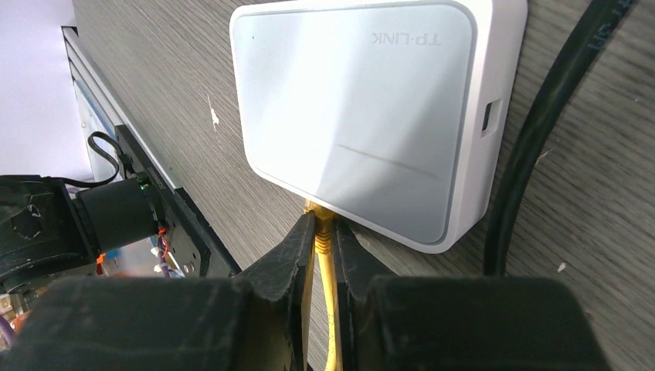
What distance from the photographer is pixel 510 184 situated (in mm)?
88

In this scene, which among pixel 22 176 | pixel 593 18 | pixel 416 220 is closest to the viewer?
pixel 593 18

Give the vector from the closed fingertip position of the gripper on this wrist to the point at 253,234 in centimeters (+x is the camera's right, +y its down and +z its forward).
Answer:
(-4.8, 1.5, 7.4)

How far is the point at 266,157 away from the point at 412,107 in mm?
74

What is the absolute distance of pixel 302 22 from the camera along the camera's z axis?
102 mm

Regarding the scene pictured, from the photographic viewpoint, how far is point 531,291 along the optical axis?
0.033m

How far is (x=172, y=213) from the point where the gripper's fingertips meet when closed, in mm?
207

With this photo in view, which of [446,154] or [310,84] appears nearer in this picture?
[446,154]

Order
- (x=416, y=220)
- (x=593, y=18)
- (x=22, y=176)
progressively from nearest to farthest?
(x=593, y=18) < (x=416, y=220) < (x=22, y=176)

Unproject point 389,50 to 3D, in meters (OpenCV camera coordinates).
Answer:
(0.015, -0.035, 0.084)

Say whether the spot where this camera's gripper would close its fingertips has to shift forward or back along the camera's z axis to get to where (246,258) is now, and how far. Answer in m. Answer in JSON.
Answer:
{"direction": "forward", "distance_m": 0.094}

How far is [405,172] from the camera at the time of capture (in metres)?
0.093

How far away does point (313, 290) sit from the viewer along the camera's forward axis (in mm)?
190

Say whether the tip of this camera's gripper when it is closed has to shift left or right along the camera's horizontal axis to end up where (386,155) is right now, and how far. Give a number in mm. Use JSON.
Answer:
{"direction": "right", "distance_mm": 19}

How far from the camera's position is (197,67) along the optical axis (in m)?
0.213

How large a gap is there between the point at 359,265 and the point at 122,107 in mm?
381

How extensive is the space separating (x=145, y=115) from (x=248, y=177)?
0.176 m

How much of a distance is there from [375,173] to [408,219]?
0.017 m

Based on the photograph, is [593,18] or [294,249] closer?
[593,18]

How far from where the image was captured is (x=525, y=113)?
89 mm

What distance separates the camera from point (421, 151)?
0.087 m

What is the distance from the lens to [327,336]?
0.194 metres

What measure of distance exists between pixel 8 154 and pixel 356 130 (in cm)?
64.6

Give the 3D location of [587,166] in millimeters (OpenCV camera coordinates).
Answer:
(65, -5, 83)

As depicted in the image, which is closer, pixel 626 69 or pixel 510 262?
pixel 626 69

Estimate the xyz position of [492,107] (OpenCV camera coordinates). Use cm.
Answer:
(4.1, -2.0, 8.3)

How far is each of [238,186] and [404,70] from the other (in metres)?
0.159
